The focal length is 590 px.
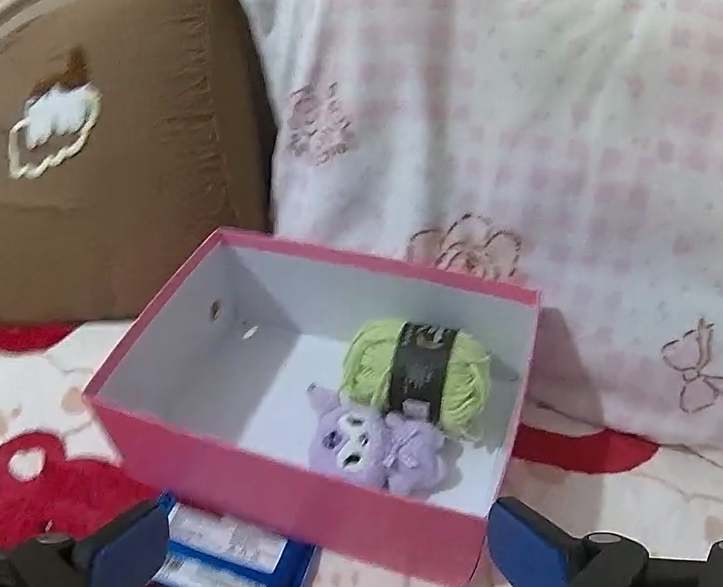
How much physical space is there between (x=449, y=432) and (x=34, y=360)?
0.427 metres

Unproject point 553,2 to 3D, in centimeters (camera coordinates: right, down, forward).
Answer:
(14.3, -21.9, 38.8)

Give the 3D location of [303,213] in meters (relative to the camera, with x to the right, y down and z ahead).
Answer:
(-0.051, -0.073, 0.529)

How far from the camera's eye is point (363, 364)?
45.6 centimetres

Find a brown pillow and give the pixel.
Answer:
(51, 181)

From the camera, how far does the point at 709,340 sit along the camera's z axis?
40.5 cm

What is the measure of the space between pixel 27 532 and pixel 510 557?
0.440 m

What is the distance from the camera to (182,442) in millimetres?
359

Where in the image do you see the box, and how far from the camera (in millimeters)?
(250, 468), 349 millimeters

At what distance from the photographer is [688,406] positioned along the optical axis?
420mm

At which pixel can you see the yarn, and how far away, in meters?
(370, 365), 0.454 meters

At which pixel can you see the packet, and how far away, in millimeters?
(234, 572), 371 millimeters

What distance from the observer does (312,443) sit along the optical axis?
1.448 feet

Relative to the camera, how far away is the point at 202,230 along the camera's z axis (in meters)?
0.538

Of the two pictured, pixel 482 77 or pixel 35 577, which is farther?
pixel 482 77

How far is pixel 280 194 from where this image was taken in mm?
556

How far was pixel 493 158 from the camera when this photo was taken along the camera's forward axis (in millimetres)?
448

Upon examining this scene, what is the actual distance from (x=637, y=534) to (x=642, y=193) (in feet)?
0.842

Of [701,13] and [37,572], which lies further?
[701,13]

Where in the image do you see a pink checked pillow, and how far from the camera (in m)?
(609,181), 0.417 m

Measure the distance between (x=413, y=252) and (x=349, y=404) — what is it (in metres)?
0.135

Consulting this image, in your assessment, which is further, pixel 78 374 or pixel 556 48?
pixel 78 374
